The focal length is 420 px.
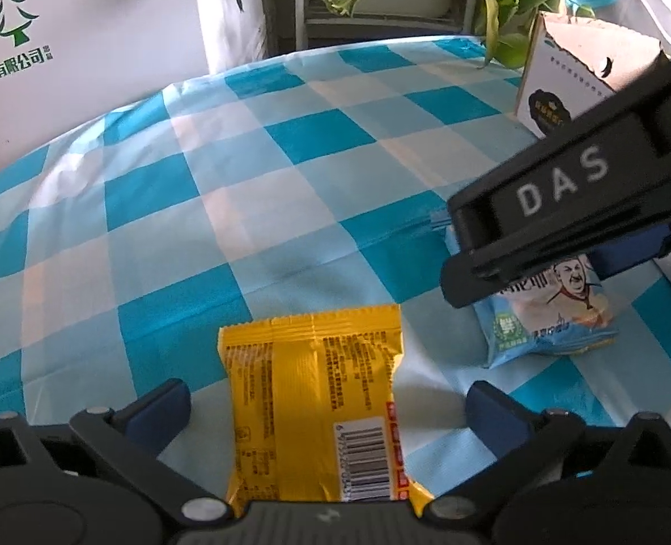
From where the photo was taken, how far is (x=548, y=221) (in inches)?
2.98

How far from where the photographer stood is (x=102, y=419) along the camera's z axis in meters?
0.08

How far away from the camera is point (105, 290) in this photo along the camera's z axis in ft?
0.59

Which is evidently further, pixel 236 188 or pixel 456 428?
pixel 236 188

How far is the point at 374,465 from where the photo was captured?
12.4cm

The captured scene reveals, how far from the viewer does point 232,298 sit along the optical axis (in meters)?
0.18

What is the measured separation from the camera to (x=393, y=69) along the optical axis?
1.114 feet

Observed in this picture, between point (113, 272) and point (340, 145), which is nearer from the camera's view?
point (113, 272)

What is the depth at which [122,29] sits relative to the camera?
0.920 ft

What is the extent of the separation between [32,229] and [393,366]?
227mm

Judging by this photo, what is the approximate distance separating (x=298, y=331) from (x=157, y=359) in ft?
0.20

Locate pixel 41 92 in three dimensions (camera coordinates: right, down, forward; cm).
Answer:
(-28.9, -18.1, 31.4)

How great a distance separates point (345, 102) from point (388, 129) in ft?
0.17

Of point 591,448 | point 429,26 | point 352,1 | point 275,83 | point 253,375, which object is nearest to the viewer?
point 591,448

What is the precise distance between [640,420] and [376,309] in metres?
0.10

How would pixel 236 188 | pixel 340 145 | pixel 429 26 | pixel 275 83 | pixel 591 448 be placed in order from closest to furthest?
pixel 591 448 → pixel 236 188 → pixel 340 145 → pixel 275 83 → pixel 429 26

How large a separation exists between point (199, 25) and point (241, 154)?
148 mm

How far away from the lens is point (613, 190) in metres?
0.06

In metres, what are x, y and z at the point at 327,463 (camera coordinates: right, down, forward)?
(-0.002, 0.061, 0.125)

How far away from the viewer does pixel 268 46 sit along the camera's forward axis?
557mm

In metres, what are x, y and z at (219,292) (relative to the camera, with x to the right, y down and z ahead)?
(-0.050, 0.009, 0.178)

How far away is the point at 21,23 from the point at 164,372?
1.169 ft

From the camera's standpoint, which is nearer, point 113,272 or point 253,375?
point 253,375
